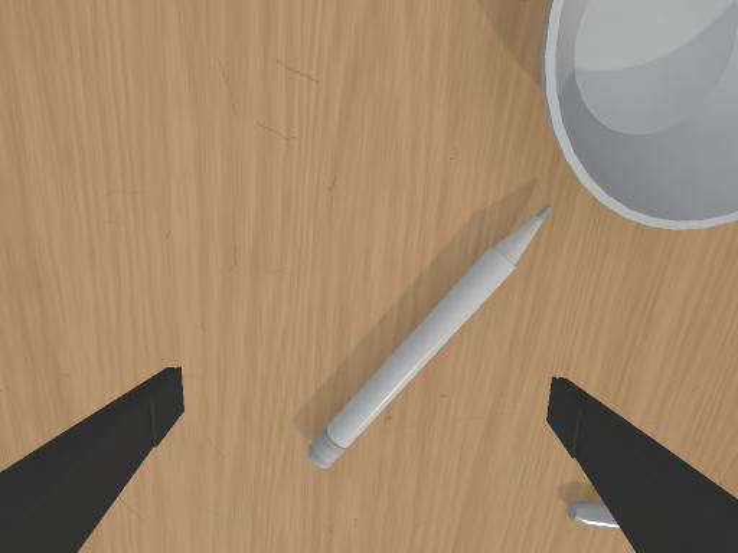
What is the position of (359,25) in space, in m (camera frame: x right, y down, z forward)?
(-0.003, -0.085, 0.159)

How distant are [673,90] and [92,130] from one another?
210 mm

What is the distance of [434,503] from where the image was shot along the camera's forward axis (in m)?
0.246

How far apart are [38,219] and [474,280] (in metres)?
0.163

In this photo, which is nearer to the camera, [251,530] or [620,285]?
[620,285]

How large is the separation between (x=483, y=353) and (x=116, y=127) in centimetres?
17.1

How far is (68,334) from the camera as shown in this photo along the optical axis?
18.6cm

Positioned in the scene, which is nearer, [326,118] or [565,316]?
[326,118]

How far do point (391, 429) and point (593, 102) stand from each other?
16.3cm

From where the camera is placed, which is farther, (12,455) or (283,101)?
(12,455)

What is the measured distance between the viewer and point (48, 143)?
16.0 centimetres

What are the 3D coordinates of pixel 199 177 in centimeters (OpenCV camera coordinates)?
(-6.1, -3.6, 17.1)

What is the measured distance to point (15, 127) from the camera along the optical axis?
0.157 metres

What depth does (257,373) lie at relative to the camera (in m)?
0.203

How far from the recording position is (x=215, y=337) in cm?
19.5

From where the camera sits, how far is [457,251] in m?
0.195

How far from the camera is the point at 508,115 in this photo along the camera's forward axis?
0.177 m
